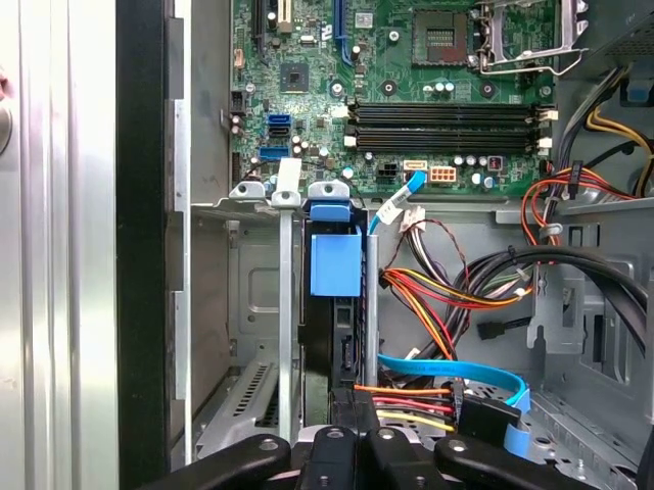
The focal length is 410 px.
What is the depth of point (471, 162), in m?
0.298
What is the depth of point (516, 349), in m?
0.328
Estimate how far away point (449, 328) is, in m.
0.261
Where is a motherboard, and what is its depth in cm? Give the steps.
Location: (369, 91)
Endpoints: (231, 98), (553, 98)
Span in the image = 553 - 231 = 322 px
Real span ≈ 24.4 cm
Depth = focal length × real span / span in the image = 410 × 24.4 / 322 = 31.1 cm
